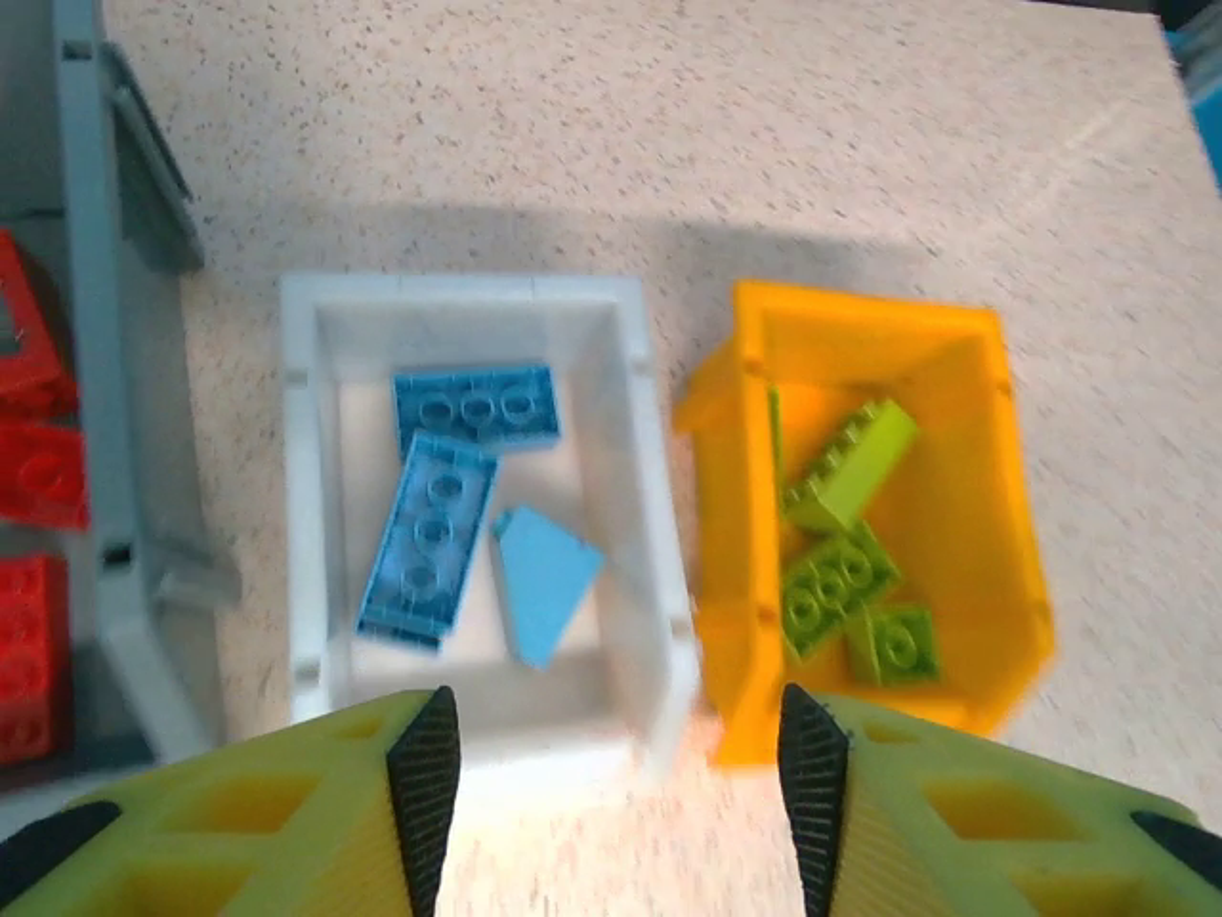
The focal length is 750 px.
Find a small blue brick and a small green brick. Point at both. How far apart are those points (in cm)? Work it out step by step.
Small blue brick: pixel (499, 409), depth ≈ 29.9 cm
Small green brick: pixel (854, 463), depth ≈ 32.0 cm
Difference in the image plane ≈ 15.1 cm
Depth difference = 32.0 - 29.9 = 2.1 cm
Straight-line distance = √(difference in the image plane² + depth difference²) = √(15.1² + 2.1²) = 15.2 cm
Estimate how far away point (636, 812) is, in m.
0.294
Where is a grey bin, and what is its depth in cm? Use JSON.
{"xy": [96, 191], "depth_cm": 18.6}
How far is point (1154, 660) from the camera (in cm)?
37.7
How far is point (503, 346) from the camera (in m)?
0.283
